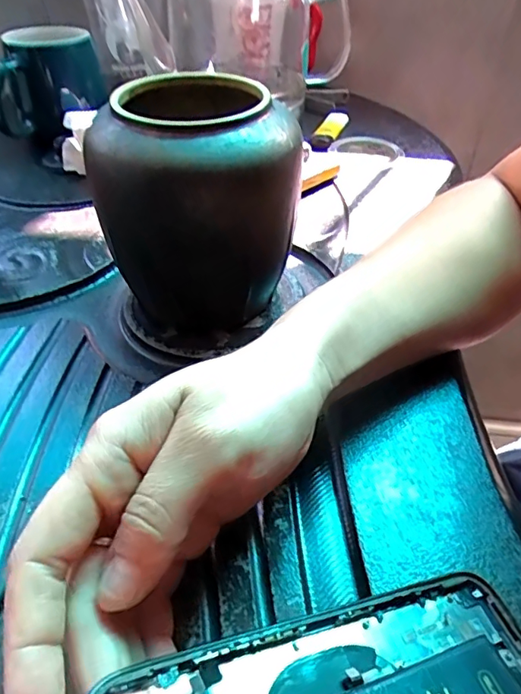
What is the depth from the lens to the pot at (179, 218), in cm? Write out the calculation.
Edges: (193, 71), (193, 334)
True size across the view ≈ 15.8 cm
Size in pixels = 334 - 71 = 263 px
Focal length ≈ 520 px
Distance = focal length · true size / size in pixels = 520 · 15.8 / 263 = 31.2 cm
